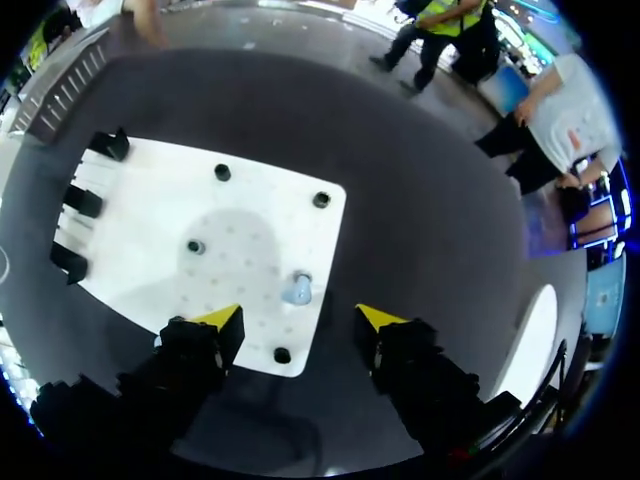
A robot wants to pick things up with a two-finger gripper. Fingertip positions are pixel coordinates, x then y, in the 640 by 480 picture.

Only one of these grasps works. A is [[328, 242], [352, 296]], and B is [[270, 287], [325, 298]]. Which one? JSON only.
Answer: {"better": "B", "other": "misses"}

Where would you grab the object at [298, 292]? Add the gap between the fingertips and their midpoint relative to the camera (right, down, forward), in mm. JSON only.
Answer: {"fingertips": [[276, 280], [322, 291]], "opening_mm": 32, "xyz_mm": [-5, 36, 142]}

